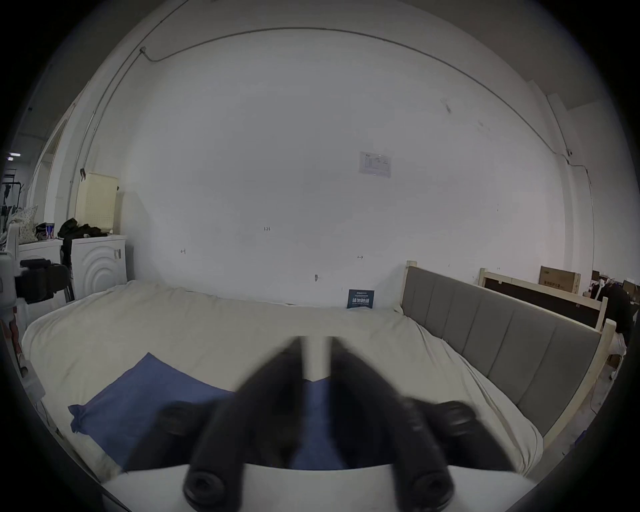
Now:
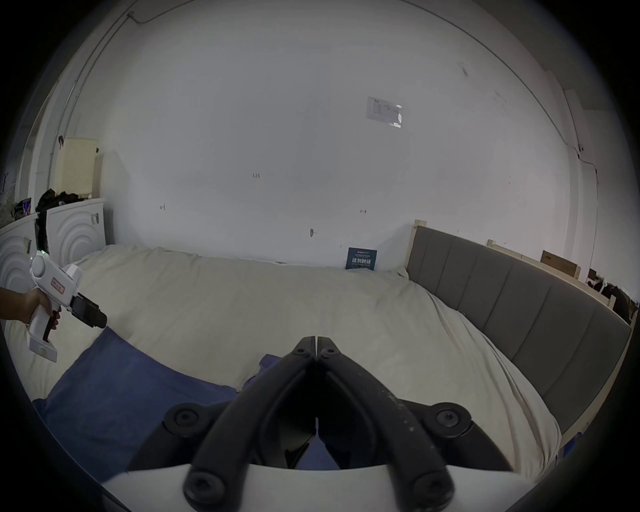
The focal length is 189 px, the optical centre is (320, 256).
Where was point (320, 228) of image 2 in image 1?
[323, 273]
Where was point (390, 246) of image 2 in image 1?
[386, 286]
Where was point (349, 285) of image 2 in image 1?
[349, 322]
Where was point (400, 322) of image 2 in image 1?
[389, 350]
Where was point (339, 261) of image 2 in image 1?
[341, 301]
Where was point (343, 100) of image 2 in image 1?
[338, 158]
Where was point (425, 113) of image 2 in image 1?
[412, 160]
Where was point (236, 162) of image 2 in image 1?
[249, 216]
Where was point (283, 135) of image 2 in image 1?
[289, 193]
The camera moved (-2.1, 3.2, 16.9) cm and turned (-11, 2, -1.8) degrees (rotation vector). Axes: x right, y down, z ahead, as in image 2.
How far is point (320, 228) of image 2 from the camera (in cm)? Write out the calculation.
Match in image 1: (323, 273)
Lens distortion: small
With the camera's turn undone = (323, 273) rotated by (11, -2, 1.8) degrees = (316, 237)
Disparity in y = 237 - 228 = 9 px, too small to triangulate
Estimated depth ≈ 103.8 cm
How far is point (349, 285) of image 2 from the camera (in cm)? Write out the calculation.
Match in image 1: (349, 322)
Lens distortion: small
With the camera's turn undone = (349, 322) rotated by (11, -2, 1.8) degrees = (340, 284)
Disparity in x = 340 - 349 = -9 px, too small to triangulate
Estimated depth ≈ 82.4 cm
